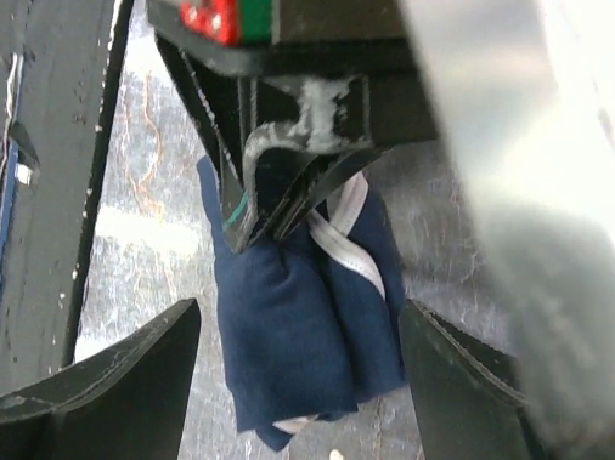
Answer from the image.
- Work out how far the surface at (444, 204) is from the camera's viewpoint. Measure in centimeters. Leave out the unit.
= 16.7
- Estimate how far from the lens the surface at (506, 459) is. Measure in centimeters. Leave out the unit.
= 6.8
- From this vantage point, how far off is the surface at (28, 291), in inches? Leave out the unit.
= 10.3
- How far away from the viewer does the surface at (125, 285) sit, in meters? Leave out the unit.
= 0.231
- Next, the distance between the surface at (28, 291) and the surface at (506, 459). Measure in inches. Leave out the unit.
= 10.5
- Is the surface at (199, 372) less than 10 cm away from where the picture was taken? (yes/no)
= no
